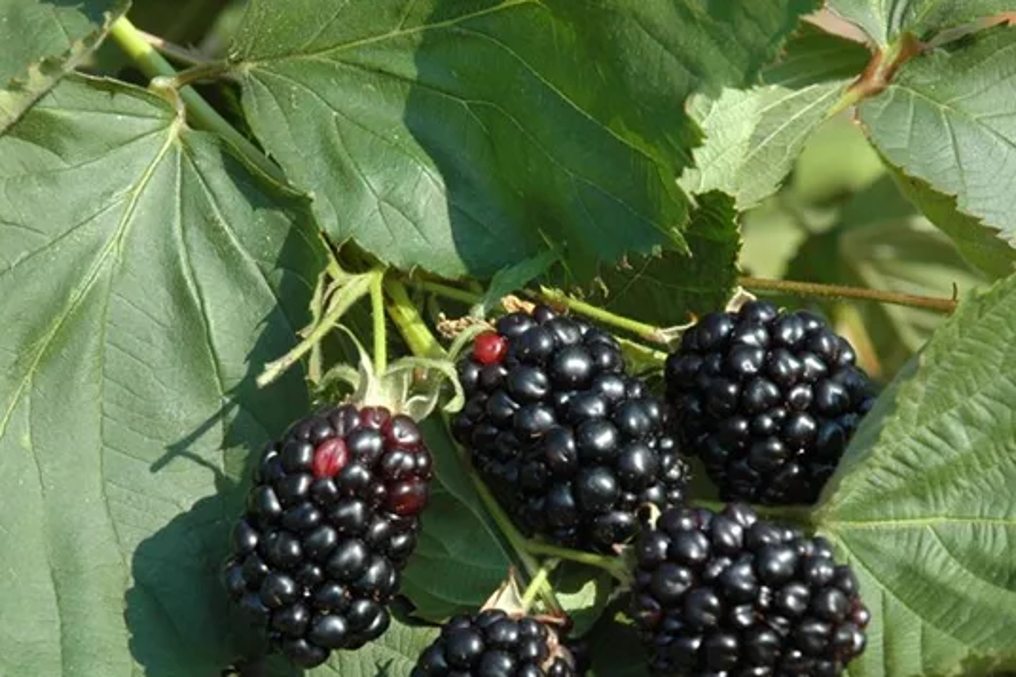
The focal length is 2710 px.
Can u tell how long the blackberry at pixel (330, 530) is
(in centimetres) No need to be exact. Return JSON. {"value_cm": 3}
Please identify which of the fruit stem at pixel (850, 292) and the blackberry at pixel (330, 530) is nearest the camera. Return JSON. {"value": "blackberry"}
